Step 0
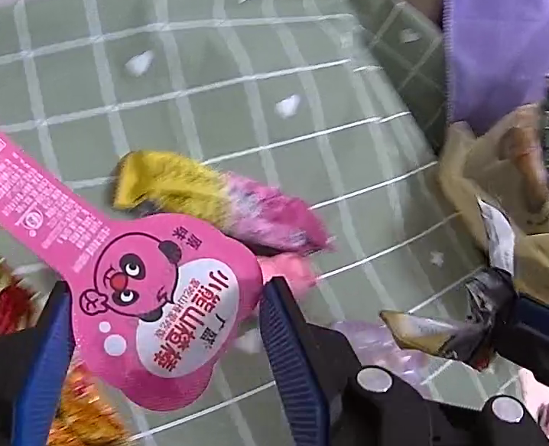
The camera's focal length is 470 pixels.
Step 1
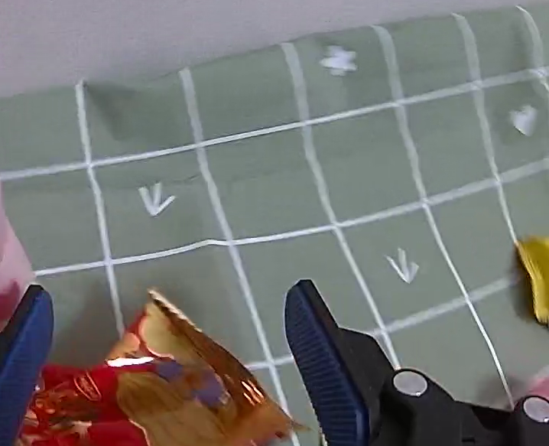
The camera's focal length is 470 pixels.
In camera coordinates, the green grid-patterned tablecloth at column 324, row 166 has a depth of 22cm.
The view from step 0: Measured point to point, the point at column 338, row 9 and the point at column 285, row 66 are 10cm apart.
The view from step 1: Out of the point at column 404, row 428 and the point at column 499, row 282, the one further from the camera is the point at column 499, row 282.
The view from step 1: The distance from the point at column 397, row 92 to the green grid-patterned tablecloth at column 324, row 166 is 6cm.
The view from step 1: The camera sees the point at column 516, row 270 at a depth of 22cm.
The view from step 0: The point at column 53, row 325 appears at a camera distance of 9cm.
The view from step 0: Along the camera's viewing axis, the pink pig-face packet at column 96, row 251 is 11cm out.
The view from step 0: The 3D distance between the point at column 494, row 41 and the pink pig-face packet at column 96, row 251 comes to 43cm.
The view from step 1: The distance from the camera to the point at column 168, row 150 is 20cm.
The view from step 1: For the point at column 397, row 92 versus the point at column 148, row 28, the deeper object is the point at column 397, row 92.
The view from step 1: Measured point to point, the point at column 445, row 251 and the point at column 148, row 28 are 17cm apart.
